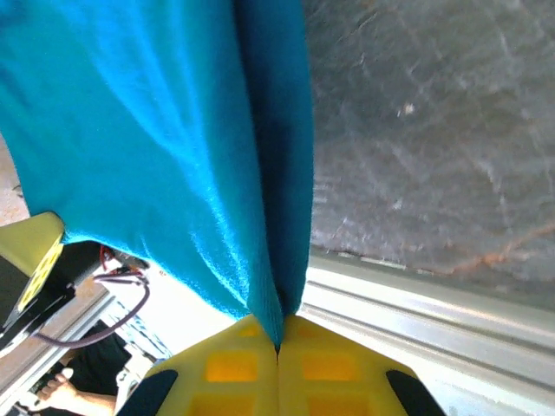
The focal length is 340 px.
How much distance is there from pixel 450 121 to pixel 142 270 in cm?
42.9

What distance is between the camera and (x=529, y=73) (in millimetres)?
79

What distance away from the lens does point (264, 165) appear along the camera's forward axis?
11.1 cm

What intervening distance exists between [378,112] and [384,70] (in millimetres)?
14

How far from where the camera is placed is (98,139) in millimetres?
185

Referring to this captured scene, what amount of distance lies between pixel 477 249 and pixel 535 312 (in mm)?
34

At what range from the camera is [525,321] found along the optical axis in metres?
0.129

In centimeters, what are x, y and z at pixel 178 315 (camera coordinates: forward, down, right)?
(51.5, 16.8, -15.7)

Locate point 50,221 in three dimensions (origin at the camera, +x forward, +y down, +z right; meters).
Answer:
(0.219, 0.011, -0.150)

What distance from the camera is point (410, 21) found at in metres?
0.086

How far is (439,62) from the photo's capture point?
0.289 feet

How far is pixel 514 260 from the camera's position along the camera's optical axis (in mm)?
115

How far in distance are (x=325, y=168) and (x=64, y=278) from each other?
38.4 cm

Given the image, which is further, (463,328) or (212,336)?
(463,328)

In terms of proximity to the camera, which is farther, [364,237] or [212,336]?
[364,237]

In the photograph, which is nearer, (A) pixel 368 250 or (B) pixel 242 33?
(B) pixel 242 33

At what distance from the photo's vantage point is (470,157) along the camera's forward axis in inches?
3.94

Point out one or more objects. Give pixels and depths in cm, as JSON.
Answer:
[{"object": "teal t-shirt", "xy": [147, 121], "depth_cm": 15.4}]
